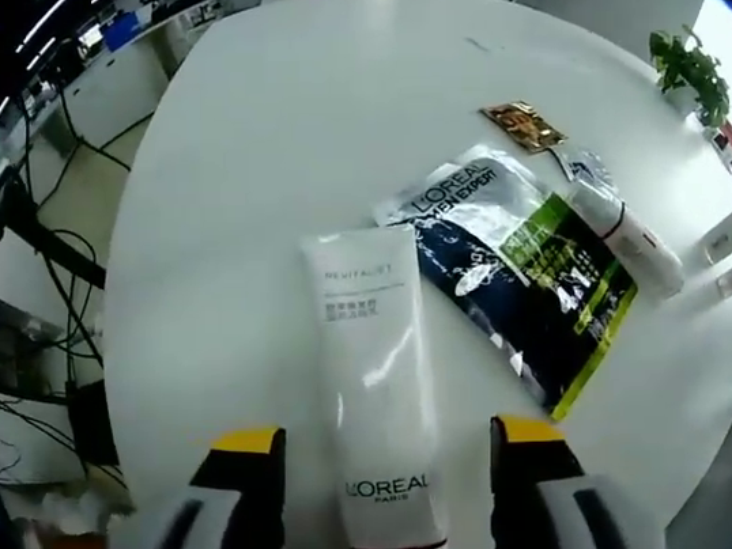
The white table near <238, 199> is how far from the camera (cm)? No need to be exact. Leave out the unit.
18

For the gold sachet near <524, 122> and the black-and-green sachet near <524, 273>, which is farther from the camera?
gold sachet

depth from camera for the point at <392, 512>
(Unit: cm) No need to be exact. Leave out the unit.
8

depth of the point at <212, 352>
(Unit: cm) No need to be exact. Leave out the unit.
14

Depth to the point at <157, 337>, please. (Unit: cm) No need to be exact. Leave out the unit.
14

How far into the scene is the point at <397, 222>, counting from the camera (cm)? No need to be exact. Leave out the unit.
16

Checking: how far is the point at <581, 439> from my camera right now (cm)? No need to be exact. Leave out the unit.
11

